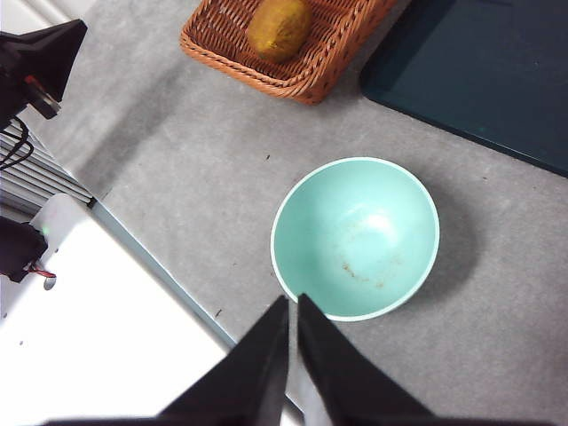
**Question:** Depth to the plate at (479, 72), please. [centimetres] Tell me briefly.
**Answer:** 34.2 centimeters, roughly.

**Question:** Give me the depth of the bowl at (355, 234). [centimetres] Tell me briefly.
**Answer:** Approximately 33.6 centimeters.

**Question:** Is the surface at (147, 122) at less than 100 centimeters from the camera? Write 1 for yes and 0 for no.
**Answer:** 1

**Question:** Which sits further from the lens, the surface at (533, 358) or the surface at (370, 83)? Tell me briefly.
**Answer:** Probably the surface at (370, 83).

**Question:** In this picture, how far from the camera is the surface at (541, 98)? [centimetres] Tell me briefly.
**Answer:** Its depth is about 31.3 centimeters.

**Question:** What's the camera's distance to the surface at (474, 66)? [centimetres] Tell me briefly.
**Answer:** Roughly 34.6 centimeters from the viewpoint.

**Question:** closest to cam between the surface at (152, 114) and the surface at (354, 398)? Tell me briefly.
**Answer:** It looks like the surface at (354, 398) is nearer.

